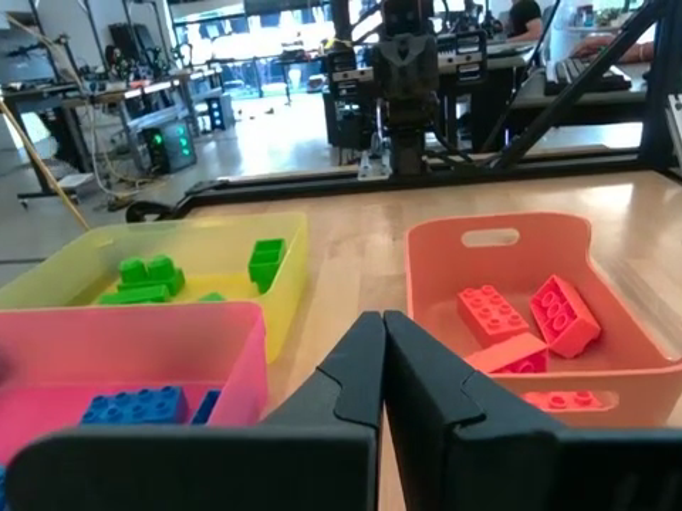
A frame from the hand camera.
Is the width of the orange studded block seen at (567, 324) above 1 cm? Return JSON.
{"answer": true}
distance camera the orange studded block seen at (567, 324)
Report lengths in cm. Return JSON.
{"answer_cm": 31.6}
